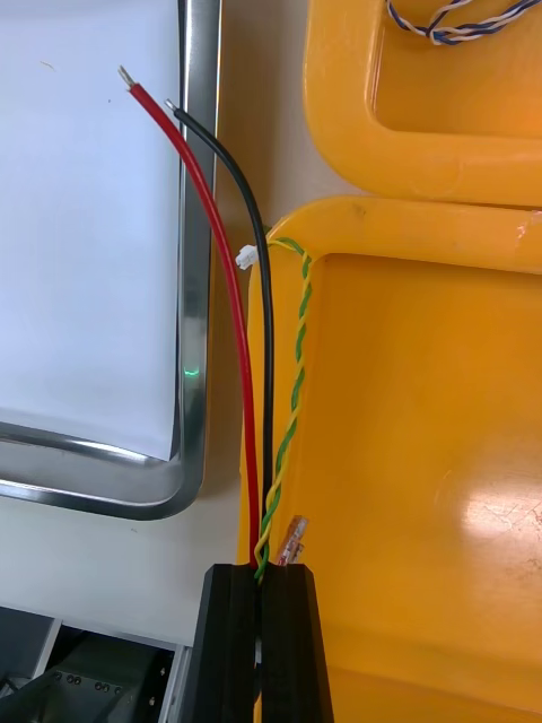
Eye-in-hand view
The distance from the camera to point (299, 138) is 6.8 inches.
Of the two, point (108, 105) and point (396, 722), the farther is point (396, 722).
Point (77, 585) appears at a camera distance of 11.8 inches.
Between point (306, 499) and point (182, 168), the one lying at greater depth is point (306, 499).
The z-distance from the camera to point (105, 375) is 8.9 inches.
